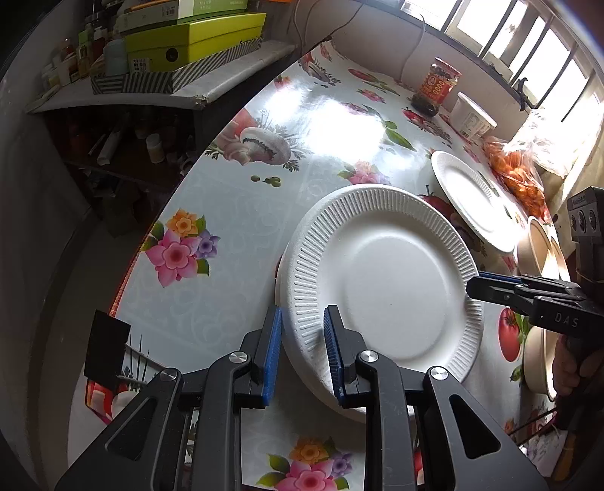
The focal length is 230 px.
1. Depth-wise, how much farther is point (210, 253) than point (307, 416)? Report lengths in m.
0.033
2. How far is the white ribbed foam plate at pixel (385, 280) from me, looking through this camera? Report lengths in m.
0.156
3. I want to know how far point (456, 218) is from the camera. Report lengths in m.
0.231
4. For this image, determine the depth of point (165, 347). Report lengths in m.
0.116
